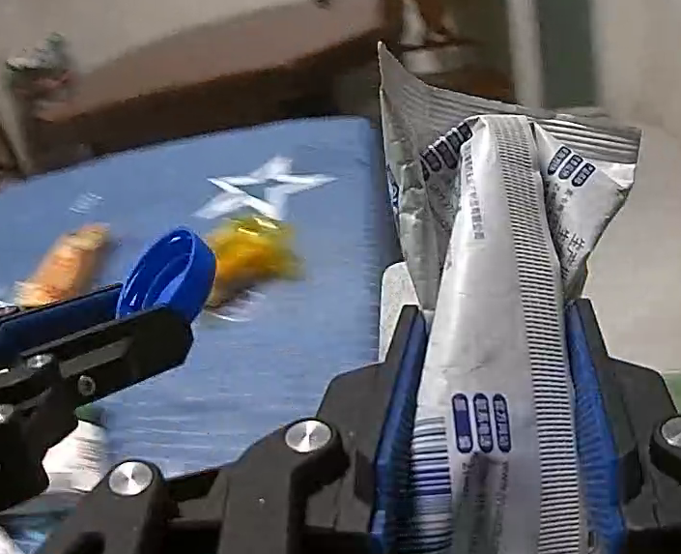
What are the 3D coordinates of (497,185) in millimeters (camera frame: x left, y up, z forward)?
(-32, 19, 117)

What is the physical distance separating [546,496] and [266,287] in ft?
1.309

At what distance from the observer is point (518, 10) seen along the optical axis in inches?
85.47

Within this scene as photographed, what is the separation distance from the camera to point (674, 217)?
160.9 centimetres

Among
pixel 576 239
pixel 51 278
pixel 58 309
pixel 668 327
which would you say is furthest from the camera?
pixel 668 327

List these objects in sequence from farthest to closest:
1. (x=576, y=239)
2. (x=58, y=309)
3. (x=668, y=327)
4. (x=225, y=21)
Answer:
(x=225, y=21)
(x=668, y=327)
(x=58, y=309)
(x=576, y=239)

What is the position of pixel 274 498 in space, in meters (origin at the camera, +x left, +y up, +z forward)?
(0.010, -0.029, 0.075)

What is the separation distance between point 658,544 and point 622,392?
2.9 cm

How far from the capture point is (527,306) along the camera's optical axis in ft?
0.352

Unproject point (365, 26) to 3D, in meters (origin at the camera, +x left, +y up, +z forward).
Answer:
(-0.043, 0.599, 1.350)

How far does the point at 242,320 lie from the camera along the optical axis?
44.9cm

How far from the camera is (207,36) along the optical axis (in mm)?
1786

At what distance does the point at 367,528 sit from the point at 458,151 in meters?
0.077

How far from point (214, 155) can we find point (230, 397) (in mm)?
453

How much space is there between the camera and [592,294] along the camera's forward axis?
1.437m

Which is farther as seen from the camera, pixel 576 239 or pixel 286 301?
pixel 286 301

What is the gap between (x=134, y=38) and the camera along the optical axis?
2247 mm

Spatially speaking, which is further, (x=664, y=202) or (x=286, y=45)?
(x=664, y=202)

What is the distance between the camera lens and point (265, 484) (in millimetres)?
77

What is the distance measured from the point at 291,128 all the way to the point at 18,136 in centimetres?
200.3

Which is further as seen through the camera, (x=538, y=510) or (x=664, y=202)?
(x=664, y=202)

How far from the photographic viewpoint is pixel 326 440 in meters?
0.084

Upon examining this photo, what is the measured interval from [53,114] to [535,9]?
1.881 metres
